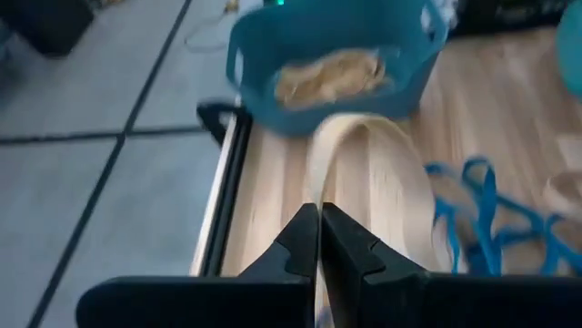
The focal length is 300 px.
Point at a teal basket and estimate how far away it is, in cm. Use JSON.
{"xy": [284, 35], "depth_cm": 48.3}
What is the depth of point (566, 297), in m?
0.04
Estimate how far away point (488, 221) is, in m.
0.31
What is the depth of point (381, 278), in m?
0.06
